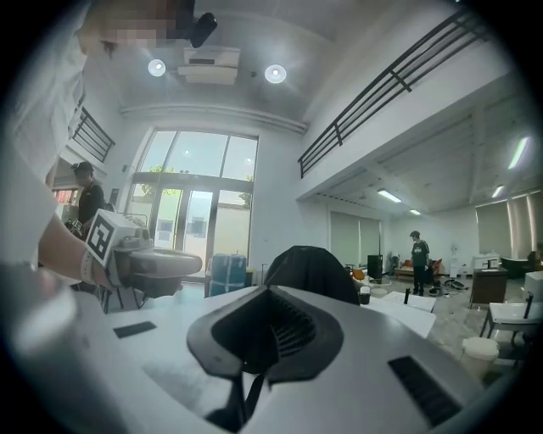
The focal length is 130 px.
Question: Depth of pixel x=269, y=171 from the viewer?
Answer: 3.2 m

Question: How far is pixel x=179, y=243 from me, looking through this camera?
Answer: 2.5 m

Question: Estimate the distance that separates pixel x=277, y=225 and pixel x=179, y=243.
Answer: 2.3 m

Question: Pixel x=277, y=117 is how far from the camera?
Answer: 3.0 m

